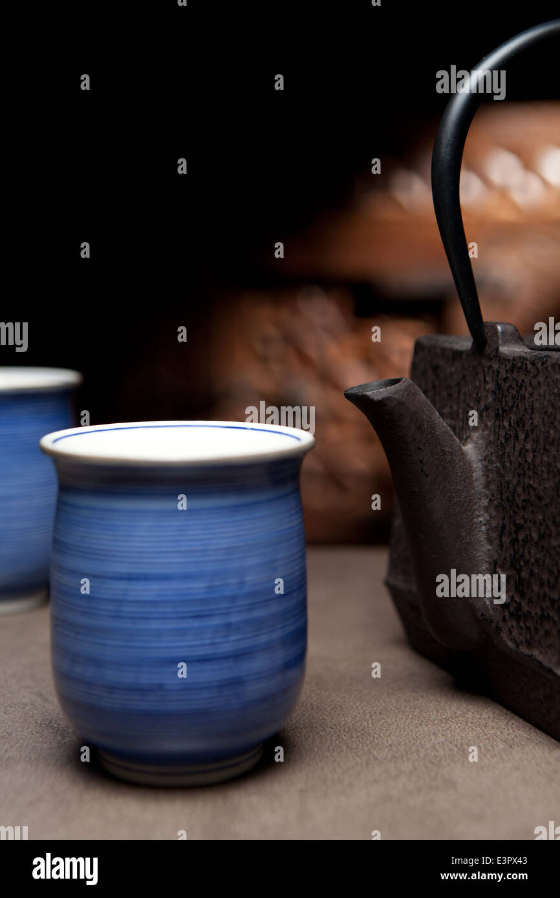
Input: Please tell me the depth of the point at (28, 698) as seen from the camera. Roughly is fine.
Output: Looks like 437 millimetres.
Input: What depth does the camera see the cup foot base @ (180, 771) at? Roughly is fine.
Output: Depth: 369 millimetres.
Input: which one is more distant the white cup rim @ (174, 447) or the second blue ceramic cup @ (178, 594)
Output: Probably the white cup rim.
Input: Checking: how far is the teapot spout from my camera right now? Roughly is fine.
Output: Roughly 406 millimetres.
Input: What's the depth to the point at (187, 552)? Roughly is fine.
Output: 355 millimetres from the camera.
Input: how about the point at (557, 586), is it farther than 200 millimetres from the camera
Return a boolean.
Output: true
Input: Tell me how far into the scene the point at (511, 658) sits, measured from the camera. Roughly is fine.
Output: It's 413 millimetres away.
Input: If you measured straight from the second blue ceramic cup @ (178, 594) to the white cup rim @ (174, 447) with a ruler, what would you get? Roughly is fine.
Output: About 65 millimetres apart.
